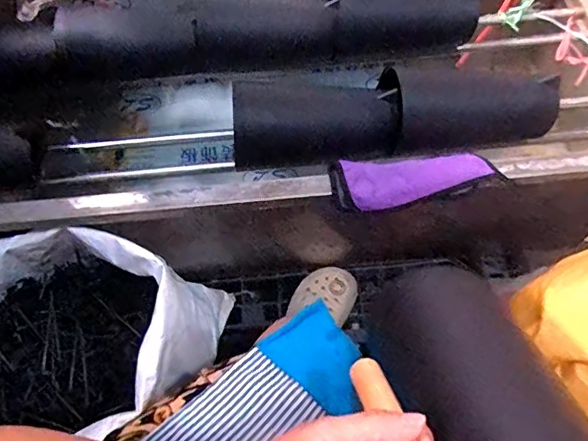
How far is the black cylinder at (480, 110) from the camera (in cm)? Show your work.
Edge pixels: (377, 87), (558, 87)
True size ≈ 26.9 cm
Apparent size = 558 - 377 = 181 px
Focal length ≈ 500 px
Depth = focal length × true size / apparent size = 500 × 26.9 / 181 = 74.3 cm
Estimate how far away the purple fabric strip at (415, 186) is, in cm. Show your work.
Edge pixels: (333, 188), (502, 177)
True size ≈ 22.9 cm
Apparent size = √((502 - 333)² + (188 - 177)²) = 169 px
Depth = focal length × true size / apparent size = 500 × 22.9 / 169 = 67.8 cm
